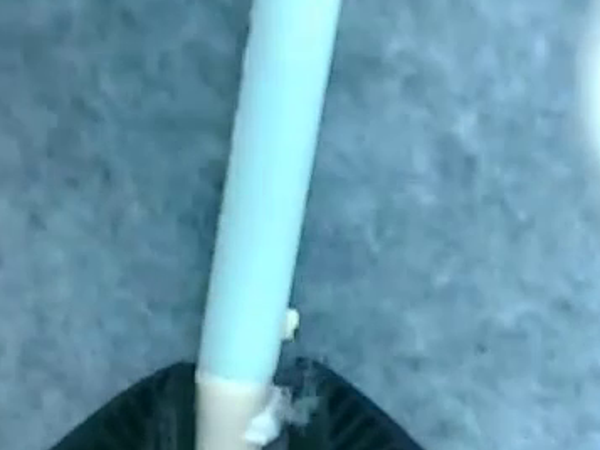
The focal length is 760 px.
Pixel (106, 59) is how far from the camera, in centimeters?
13.8
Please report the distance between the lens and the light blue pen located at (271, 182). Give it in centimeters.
13.1
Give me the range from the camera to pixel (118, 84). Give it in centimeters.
13.8
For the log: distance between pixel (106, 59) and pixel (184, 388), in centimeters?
6.1
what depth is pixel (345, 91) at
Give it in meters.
0.132
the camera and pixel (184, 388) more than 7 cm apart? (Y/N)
Y
